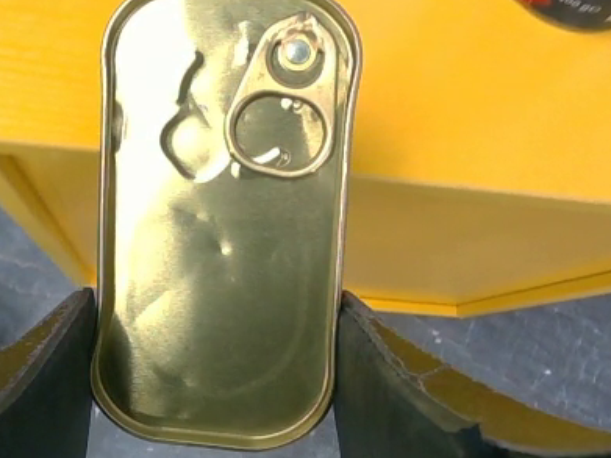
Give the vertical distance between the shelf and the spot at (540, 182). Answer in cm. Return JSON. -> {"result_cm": 0.0}
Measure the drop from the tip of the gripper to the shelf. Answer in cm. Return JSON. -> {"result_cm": 3.5}
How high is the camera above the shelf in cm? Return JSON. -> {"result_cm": 18.4}
